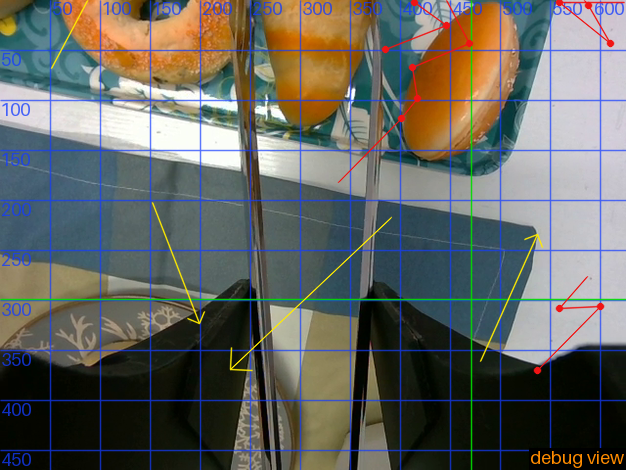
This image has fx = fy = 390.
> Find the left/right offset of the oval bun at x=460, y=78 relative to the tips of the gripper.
Right: 2.9in
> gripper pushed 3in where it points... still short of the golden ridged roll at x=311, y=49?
Yes
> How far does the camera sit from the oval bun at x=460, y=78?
7.5in
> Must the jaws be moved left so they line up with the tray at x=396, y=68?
No
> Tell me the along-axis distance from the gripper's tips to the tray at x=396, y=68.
5.8in
